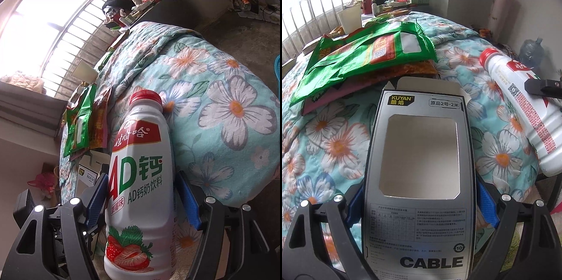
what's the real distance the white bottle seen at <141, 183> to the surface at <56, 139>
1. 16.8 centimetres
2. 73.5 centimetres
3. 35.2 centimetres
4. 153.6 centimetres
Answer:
4.
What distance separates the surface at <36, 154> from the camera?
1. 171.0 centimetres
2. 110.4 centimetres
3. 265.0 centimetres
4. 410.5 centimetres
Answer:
2.
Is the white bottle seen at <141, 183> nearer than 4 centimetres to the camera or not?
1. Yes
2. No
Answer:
2.
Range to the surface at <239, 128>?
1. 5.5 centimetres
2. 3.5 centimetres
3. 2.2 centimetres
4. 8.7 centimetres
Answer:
4.
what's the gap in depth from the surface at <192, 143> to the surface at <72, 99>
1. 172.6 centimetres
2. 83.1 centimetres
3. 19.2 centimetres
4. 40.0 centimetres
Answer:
4.
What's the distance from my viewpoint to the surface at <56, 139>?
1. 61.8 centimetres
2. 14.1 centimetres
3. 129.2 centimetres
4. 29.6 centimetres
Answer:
3.
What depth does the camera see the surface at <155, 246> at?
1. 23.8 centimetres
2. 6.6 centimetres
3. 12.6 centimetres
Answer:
2.
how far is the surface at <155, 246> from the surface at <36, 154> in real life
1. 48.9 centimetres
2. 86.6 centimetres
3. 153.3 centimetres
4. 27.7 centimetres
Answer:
3.
